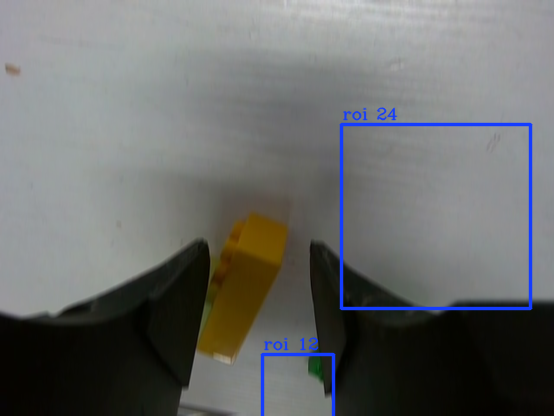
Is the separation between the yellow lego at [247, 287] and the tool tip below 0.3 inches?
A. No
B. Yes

A

